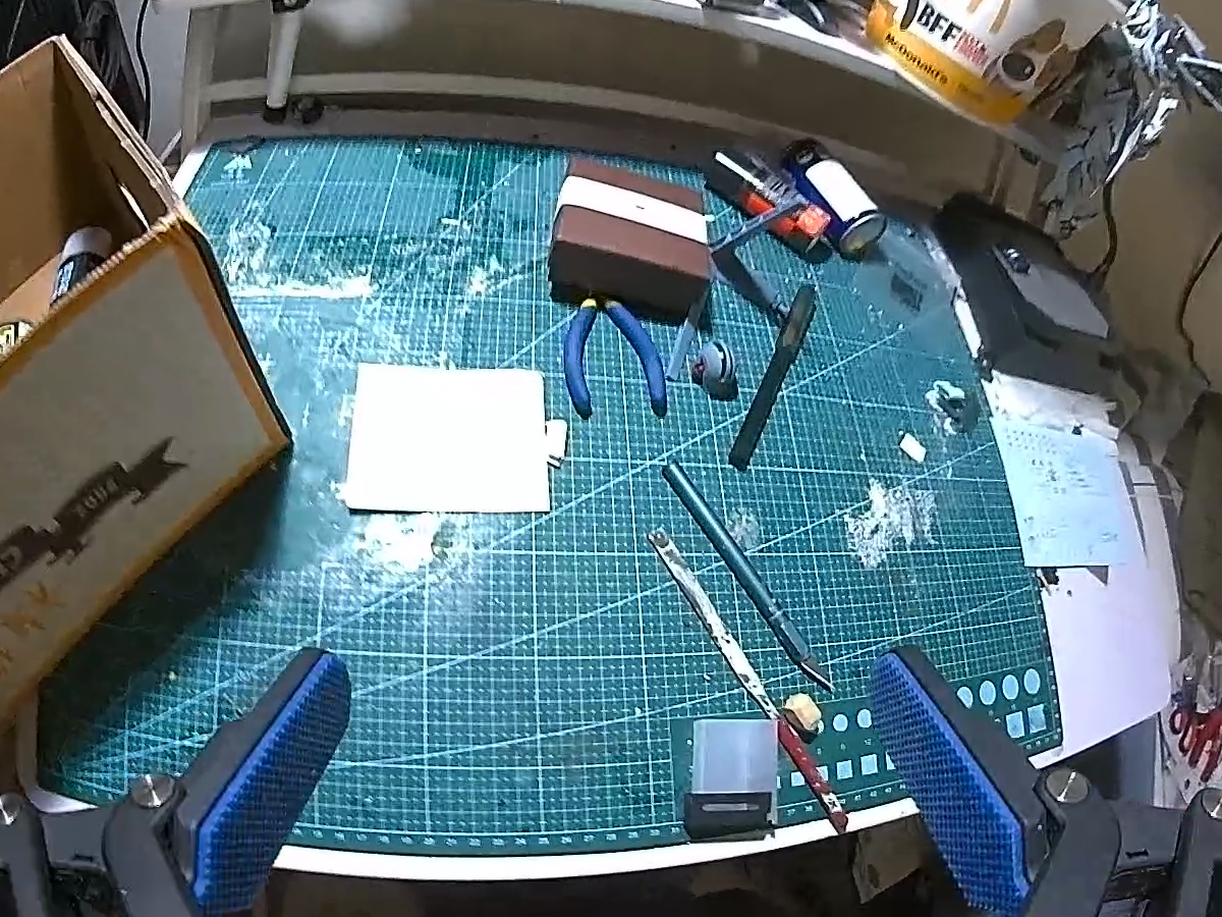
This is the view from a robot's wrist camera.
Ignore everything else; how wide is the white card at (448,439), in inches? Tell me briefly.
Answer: The white card at (448,439) measures 4.1 inches across.
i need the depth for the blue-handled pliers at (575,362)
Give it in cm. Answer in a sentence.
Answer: From the viewpoint of this photo, the blue-handled pliers at (575,362) is 32.6 centimetres away.
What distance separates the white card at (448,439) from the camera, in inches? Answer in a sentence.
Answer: In this image, the depth of the white card at (448,439) is roughly 11.8 inches.
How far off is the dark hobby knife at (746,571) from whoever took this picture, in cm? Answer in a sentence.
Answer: The distance between the lens and the dark hobby knife at (746,571) is 30.2 centimetres.
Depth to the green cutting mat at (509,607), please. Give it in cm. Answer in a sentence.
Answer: The estimated depth of the green cutting mat at (509,607) from the camera is 27.4 centimetres.
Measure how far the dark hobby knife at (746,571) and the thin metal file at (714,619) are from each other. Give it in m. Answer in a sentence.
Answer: From the dark hobby knife at (746,571) to the thin metal file at (714,619) it is 0.030 metres.
